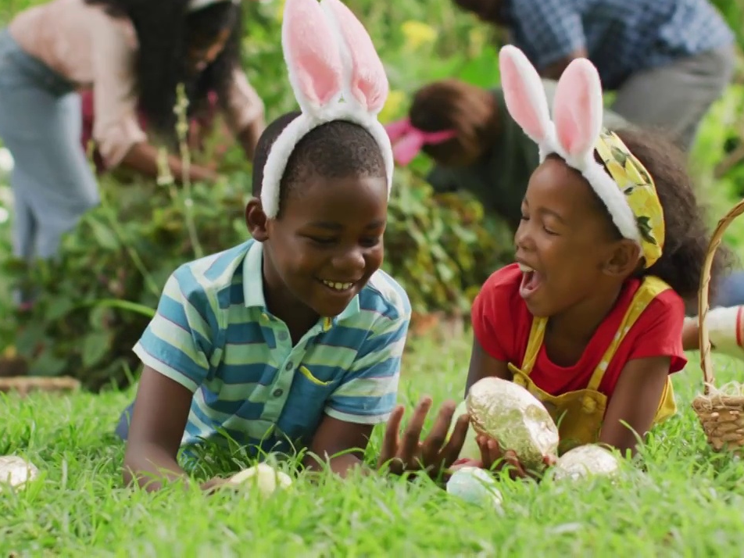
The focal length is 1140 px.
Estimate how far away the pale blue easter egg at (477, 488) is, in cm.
207.8
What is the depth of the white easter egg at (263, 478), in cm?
208.8
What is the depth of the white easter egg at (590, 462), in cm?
216.4
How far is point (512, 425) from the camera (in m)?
2.26
